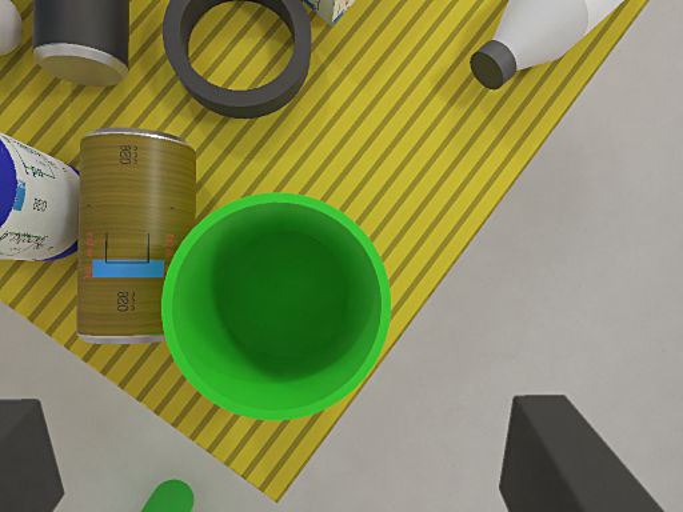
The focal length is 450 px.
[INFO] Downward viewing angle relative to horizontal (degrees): 84°
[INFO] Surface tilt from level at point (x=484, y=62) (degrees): 89°
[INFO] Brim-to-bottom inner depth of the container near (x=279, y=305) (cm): 11.1 centimeters
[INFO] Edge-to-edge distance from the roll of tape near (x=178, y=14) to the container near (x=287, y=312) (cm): 7.8 centimeters
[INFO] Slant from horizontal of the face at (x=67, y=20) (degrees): 7°
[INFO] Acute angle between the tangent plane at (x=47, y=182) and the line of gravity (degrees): 0°
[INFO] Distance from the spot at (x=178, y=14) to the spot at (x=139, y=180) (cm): 12.7 centimeters
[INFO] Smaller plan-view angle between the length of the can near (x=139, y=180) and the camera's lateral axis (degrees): 90°
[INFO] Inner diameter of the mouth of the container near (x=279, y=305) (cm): 9.5 centimeters
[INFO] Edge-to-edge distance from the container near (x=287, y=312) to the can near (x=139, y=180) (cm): 0.6 centimeters
